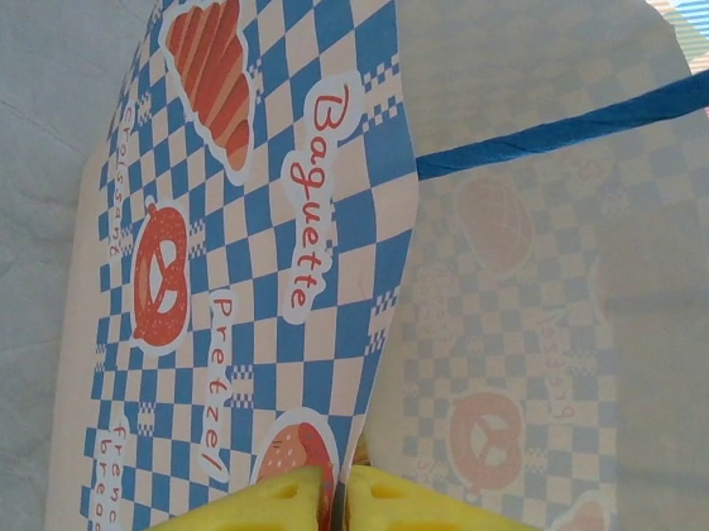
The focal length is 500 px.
In the eye-in-hand camera, the up/down gap between the gripper's aim and the checkered paper at x=315, y=366 is 1.3 cm up.
Moving straight along its axis, the tool tip reaches the level of the checkered paper at x=315, y=366 after 2.3 cm.
Taken left-right from the claw, the checkered paper at x=315, y=366 is located 0.4 cm left.
